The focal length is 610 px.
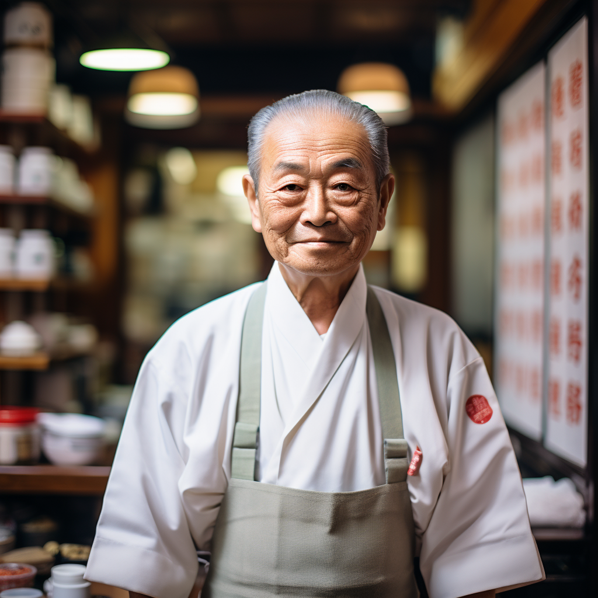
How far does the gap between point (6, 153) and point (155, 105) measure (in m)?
1.29

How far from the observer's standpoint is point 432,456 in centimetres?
141

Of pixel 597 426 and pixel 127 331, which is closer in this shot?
pixel 597 426

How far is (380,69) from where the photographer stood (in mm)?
3979

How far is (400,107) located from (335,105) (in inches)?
111

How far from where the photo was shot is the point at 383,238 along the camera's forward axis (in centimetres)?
512

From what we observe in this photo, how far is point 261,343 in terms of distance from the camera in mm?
1516

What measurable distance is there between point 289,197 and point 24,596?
1.41 meters

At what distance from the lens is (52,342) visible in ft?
11.0

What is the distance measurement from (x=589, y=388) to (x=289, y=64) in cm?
390

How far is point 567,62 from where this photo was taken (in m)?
2.48

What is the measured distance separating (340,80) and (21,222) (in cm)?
255

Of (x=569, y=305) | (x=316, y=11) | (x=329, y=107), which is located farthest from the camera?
(x=316, y=11)

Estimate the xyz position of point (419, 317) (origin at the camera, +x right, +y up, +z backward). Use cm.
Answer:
(31, -5, -158)

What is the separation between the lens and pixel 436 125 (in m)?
4.95

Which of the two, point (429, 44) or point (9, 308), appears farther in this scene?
point (429, 44)

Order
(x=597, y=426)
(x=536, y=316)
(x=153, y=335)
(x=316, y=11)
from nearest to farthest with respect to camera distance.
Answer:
1. (x=597, y=426)
2. (x=536, y=316)
3. (x=316, y=11)
4. (x=153, y=335)

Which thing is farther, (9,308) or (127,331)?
(127,331)

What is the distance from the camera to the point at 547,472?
2.66 m

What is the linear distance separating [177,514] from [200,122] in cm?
413

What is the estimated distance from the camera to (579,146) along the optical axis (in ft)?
7.77

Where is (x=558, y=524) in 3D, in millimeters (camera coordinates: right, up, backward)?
(922, -802, -2176)

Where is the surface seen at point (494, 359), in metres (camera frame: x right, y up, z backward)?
(1.17, -0.36, -3.66)
